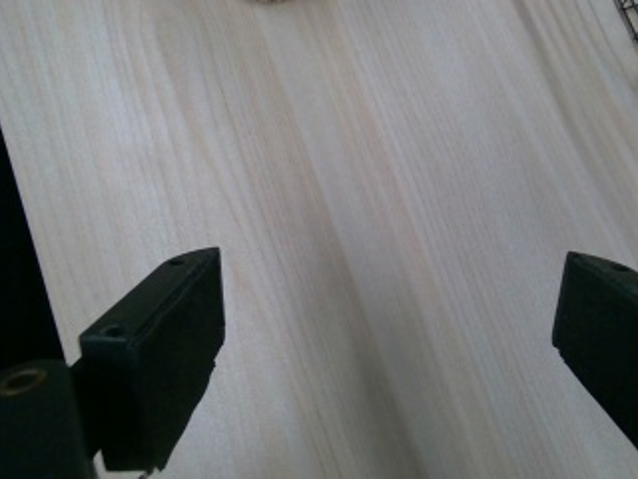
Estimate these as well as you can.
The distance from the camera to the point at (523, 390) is 150 millimeters.
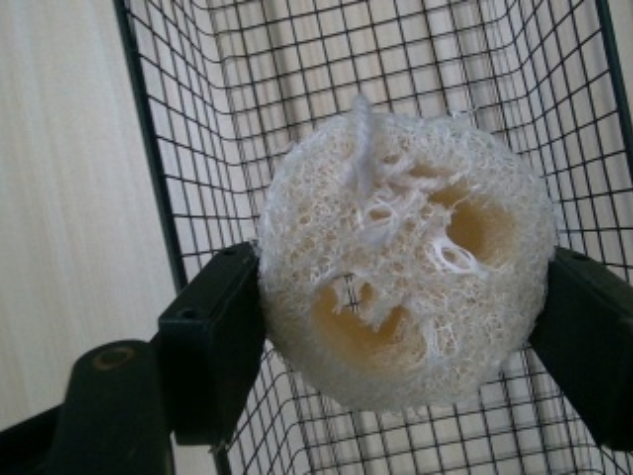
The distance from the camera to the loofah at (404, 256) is 79 millimeters.
